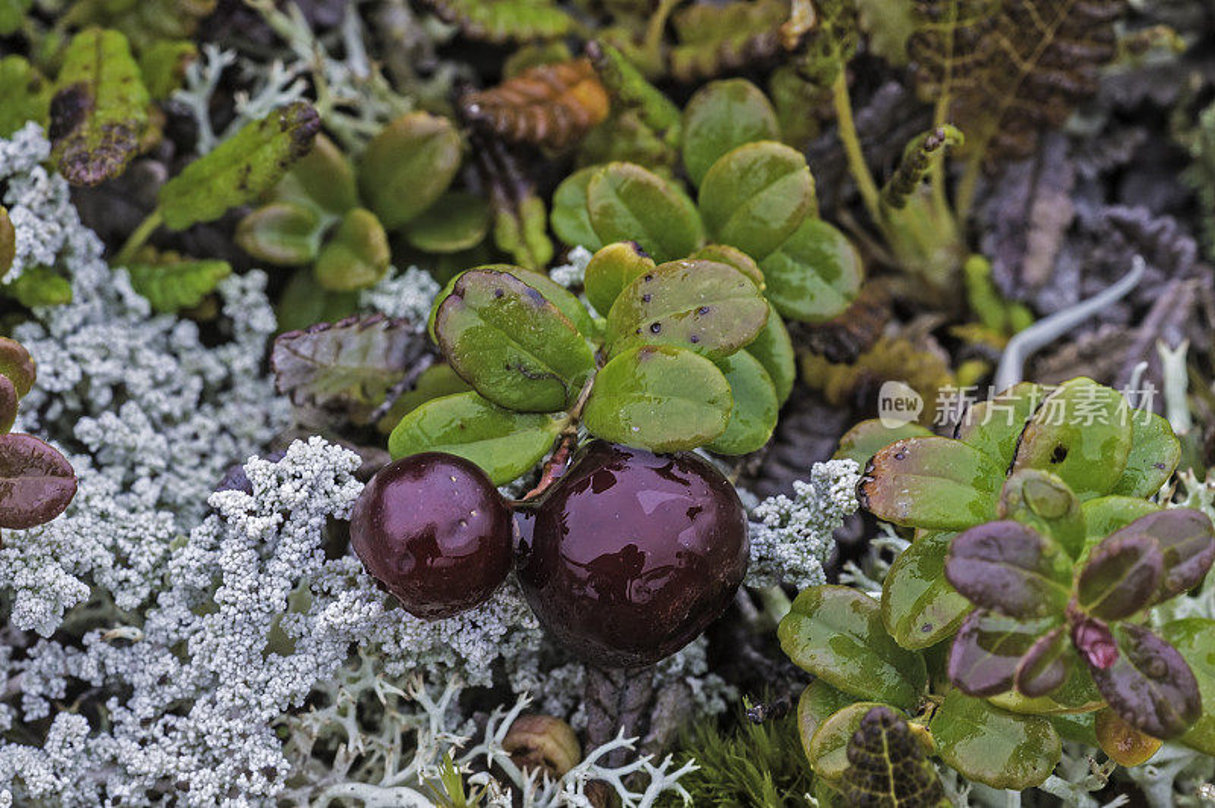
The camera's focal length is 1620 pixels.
> If I'm looking through this camera, how far away is the green plant stem at (854,148), in centimeters?
9.2
> Length of the pair of purple berries at (564,547) (longest side), in centimeters?
1.7
> The green oval leaf at (477,435) is how far from the camera, in centimeters?
7.3
